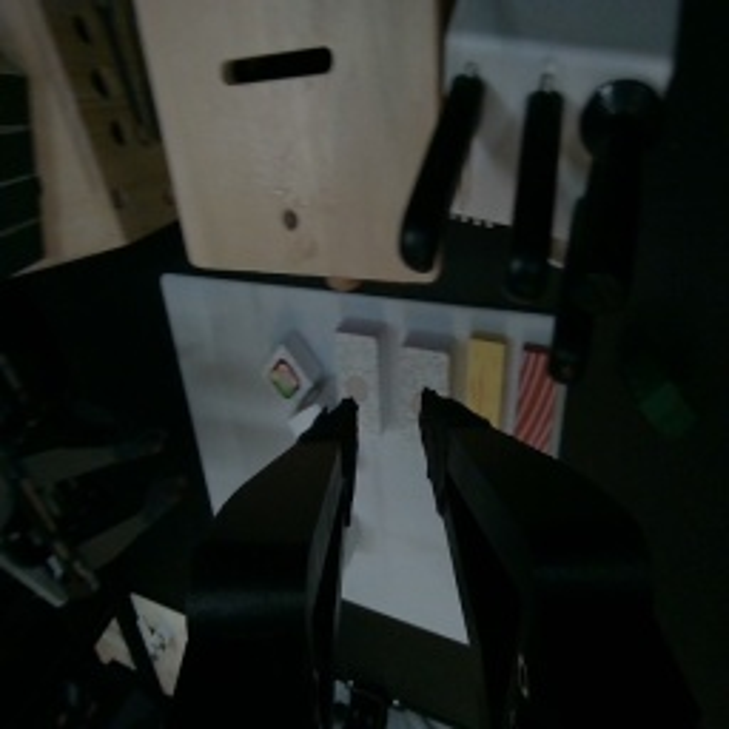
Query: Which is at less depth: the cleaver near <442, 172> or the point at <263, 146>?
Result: the cleaver near <442, 172>
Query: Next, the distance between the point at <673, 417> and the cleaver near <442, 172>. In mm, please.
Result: 209 mm
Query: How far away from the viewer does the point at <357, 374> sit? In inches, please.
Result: 14 in
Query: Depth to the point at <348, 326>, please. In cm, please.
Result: 34 cm
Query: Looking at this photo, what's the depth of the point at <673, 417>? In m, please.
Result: 0.26 m
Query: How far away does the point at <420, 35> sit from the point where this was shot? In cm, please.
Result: 17 cm
